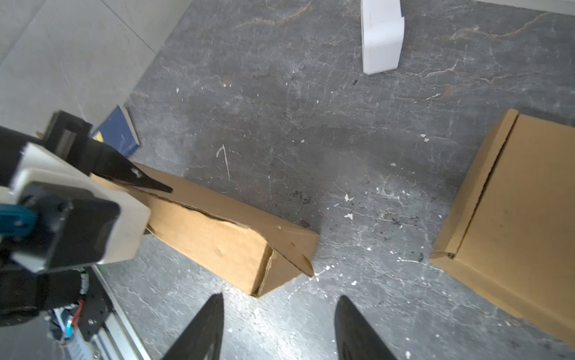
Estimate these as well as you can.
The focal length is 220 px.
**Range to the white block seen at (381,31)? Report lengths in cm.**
Maybe 28.1 centimeters.

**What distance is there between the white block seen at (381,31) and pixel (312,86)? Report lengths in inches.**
Close to 5.0 inches.

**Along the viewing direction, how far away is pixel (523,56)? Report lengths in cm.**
Pixel (523,56) sits about 29.4 centimeters away.

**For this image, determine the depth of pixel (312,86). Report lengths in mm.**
Roughly 379 millimeters from the viewpoint.

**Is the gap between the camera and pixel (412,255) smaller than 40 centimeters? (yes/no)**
yes

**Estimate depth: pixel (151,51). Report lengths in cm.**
About 61.2 centimeters from the camera.

